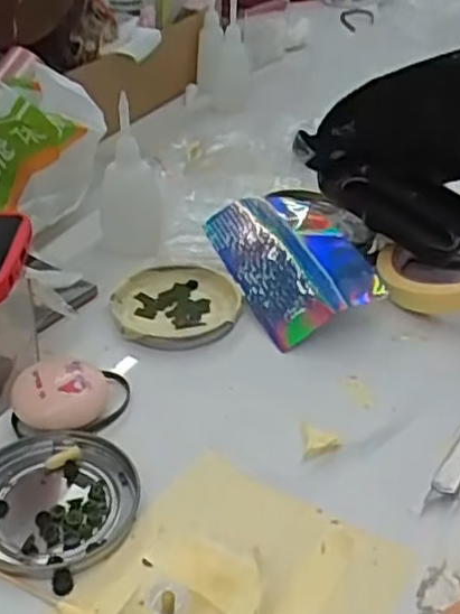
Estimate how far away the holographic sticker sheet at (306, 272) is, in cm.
48.3
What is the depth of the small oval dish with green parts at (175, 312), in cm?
46.8
